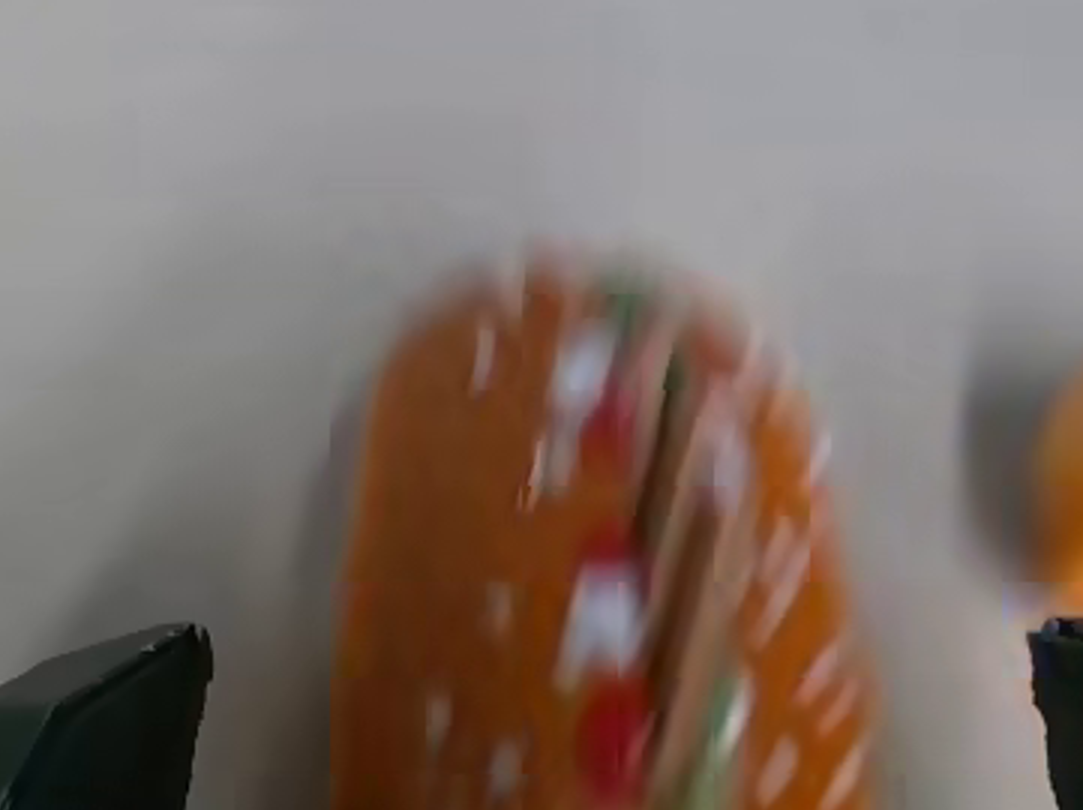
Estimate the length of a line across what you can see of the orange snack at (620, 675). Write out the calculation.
Actual size ~ 5.2 cm
Opposite edges: (337, 670), (865, 681)
Size in the image = sqrt((865 - 337)**2 + (681 - 670)**2) = 528 px
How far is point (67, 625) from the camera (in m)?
0.113
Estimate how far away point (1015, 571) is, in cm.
14.7
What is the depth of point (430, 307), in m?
0.149
